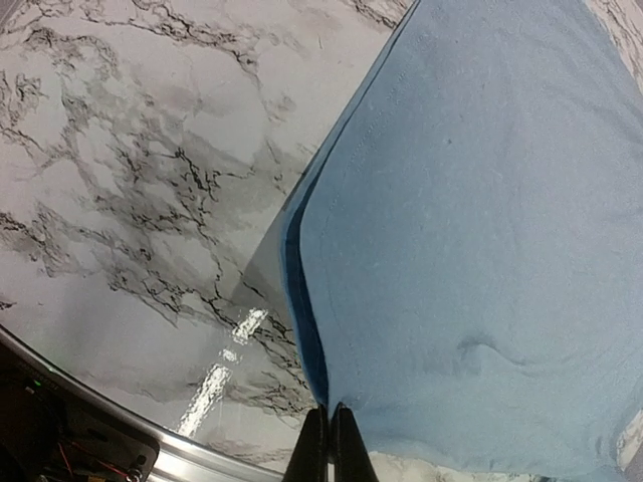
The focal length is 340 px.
<question>What is the true 3D distance from point (415,227) to point (573,183), in centimeters?</question>
<answer>~17.2cm</answer>
<question>Please give distance of point (253,432) from point (548,284). Answer in centimeters.</question>
<answer>25.9cm</answer>
<question>Is it more than 10cm from the camera to point (516,278)? Write 1 for yes and 0 for no.</question>
<answer>1</answer>
<question>How much distance separates the camera from point (548,284), in centimeters?</question>
<answer>Looks like 24.6cm.</answer>
